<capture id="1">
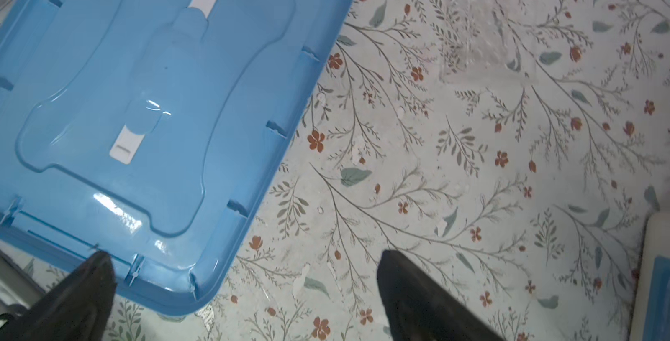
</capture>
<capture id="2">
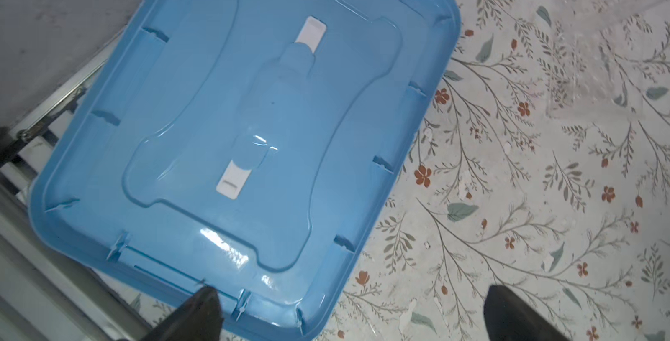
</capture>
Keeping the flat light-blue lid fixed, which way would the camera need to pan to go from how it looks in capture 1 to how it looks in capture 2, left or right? left
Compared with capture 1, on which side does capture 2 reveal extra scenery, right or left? left
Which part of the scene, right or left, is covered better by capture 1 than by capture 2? right
